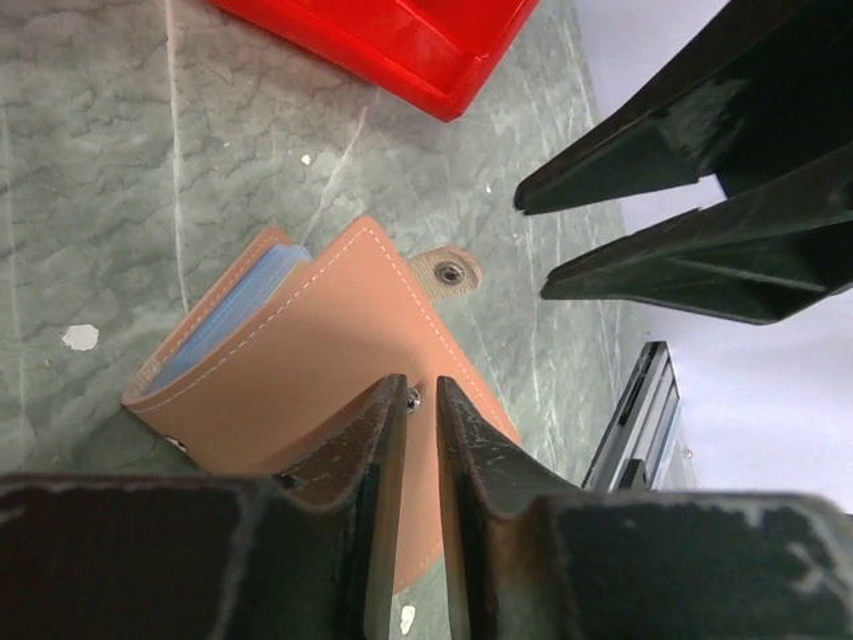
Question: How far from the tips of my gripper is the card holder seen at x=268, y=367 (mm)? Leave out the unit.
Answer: 45

